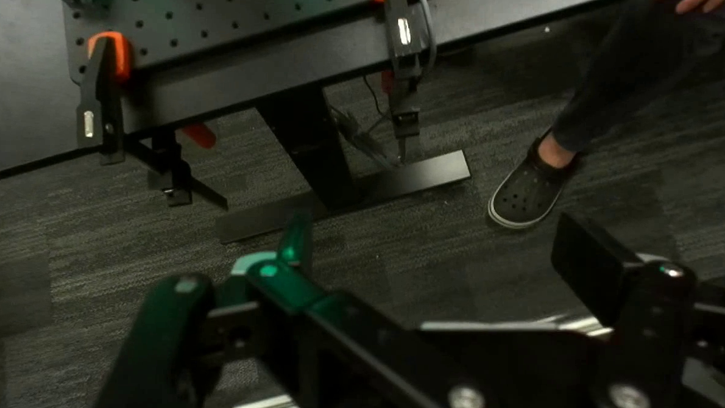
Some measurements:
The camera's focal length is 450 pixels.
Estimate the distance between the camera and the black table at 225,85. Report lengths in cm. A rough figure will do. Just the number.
38
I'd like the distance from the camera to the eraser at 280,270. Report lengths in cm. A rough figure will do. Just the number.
Not visible.
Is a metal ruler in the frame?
No.
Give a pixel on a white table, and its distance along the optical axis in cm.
No white table in this image.
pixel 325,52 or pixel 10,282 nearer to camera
pixel 325,52
